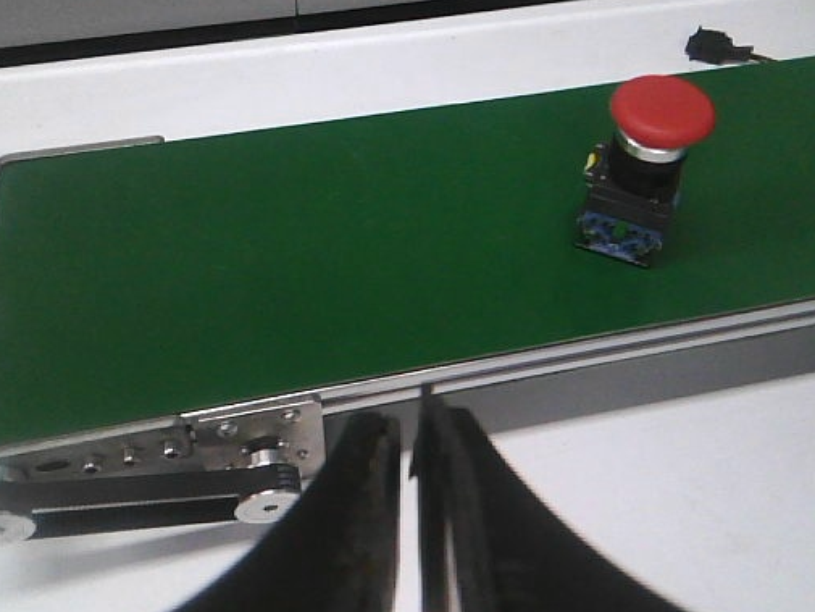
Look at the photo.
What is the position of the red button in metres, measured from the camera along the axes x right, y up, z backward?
0.097, 0.063, -0.299
